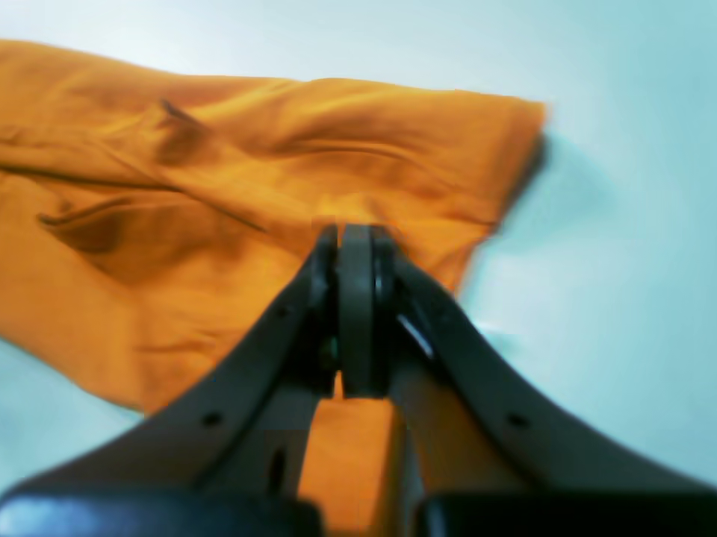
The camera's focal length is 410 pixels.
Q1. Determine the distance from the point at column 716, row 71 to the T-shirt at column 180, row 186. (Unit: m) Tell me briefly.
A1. Just about 0.289 m.

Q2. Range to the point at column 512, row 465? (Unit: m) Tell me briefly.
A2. 0.051 m.

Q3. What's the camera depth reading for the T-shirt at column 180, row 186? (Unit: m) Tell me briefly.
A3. Looks like 0.214 m.

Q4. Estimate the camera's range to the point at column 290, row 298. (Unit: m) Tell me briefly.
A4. 0.089 m.

